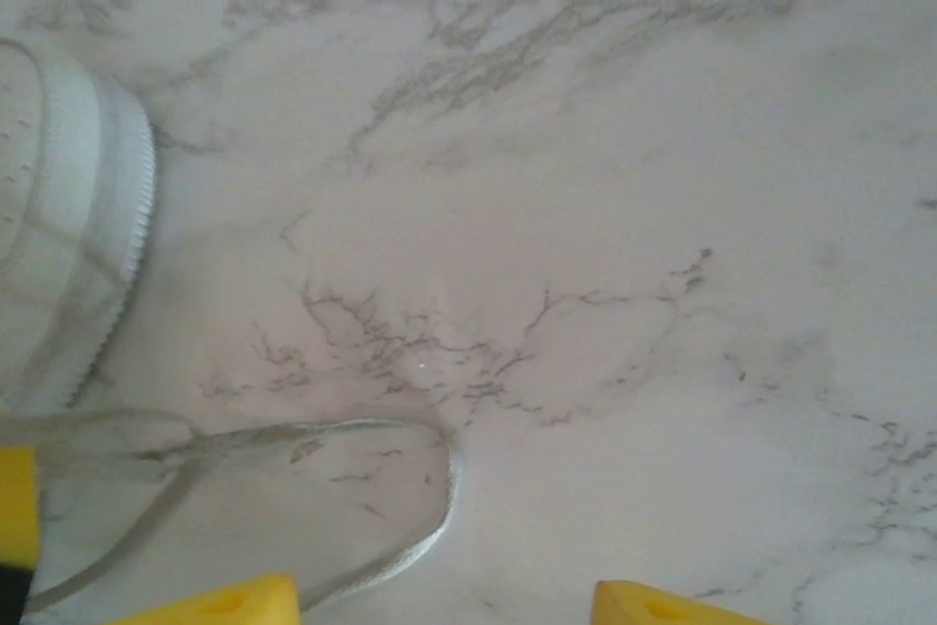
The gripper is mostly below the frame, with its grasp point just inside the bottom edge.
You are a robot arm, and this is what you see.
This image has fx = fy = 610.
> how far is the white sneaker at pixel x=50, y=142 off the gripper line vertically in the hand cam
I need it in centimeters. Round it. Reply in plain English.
6 cm up in the wrist view.
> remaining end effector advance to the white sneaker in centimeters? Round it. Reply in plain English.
Close to 16 cm.
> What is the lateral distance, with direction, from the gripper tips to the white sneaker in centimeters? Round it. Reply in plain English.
Estimate: 14 cm left.
